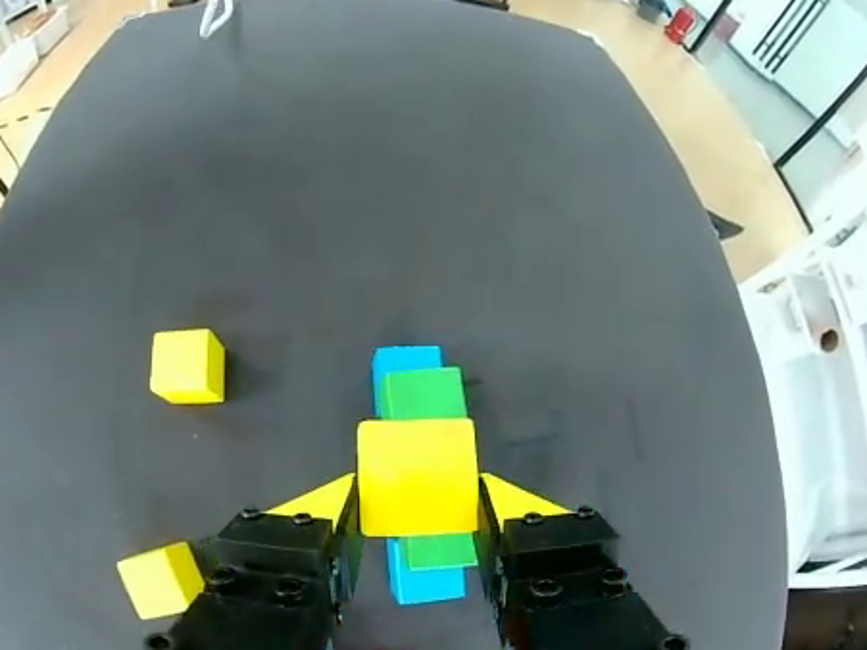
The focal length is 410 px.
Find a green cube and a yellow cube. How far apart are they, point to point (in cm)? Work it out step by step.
Green cube: pixel (427, 393), depth ≈ 15.4 cm
Yellow cube: pixel (187, 356), depth ≈ 16.4 cm
Offset across the image ≈ 11.3 cm
Depth offset = 16.4 − 15.4 = 1.0 cm
Total distance = √(offset across the image² + depth offset²) = √(11.3² + 1.0²) = 11.3 cm
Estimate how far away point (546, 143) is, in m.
0.316
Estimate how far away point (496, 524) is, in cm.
8.9
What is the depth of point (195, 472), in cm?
17.2
